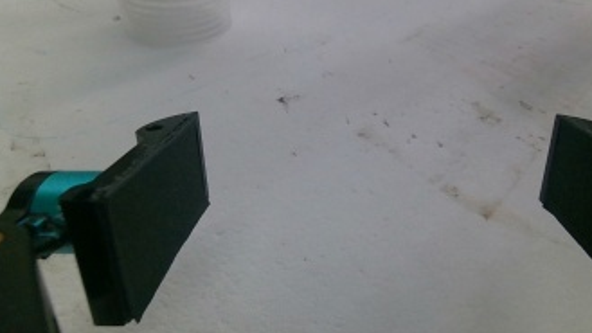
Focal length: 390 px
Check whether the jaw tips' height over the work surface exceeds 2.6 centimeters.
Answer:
Yes.
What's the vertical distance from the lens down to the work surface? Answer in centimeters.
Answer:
13.1 centimeters.
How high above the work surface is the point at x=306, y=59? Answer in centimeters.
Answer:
0.0 centimeters.
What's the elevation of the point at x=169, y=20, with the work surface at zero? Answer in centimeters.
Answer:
1.9 centimeters.
